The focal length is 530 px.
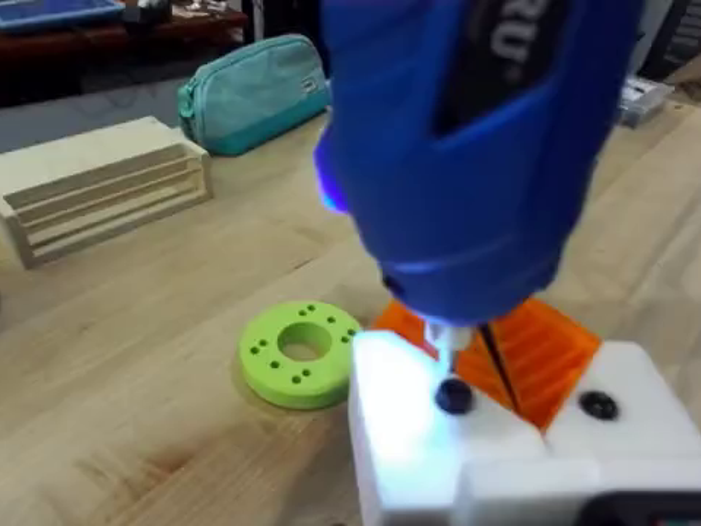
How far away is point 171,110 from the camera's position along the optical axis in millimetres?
1340

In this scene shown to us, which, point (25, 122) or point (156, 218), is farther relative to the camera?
point (25, 122)

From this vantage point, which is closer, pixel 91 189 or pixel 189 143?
pixel 91 189

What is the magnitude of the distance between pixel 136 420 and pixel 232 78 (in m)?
0.41

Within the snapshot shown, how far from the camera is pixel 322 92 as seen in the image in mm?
732

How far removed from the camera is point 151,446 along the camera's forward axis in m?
0.32

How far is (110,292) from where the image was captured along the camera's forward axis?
422 mm

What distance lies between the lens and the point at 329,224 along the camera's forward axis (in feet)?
1.71

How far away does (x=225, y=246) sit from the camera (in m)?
0.48

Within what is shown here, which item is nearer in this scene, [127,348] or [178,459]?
[178,459]

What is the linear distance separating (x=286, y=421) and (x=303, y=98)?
1.562 feet

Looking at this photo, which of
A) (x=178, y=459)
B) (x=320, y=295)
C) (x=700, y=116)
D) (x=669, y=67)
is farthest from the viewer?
(x=669, y=67)

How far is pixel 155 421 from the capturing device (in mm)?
331

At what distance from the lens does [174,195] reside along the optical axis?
0.52 m

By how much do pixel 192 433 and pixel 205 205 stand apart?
0.882 ft

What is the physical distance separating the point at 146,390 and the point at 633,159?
2.068 ft

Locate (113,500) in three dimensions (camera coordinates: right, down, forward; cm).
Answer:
(-13.0, 13.0, 28.9)

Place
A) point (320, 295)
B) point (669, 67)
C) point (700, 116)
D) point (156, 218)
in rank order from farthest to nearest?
point (669, 67)
point (700, 116)
point (156, 218)
point (320, 295)

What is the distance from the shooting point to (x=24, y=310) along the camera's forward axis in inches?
15.74

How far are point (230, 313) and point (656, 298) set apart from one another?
0.36m

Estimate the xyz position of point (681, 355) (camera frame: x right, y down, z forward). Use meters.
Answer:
(0.252, 0.071, 0.408)

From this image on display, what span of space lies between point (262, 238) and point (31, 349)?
8.11 inches

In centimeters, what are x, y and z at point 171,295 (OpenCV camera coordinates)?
(-14.3, 2.6, 42.4)
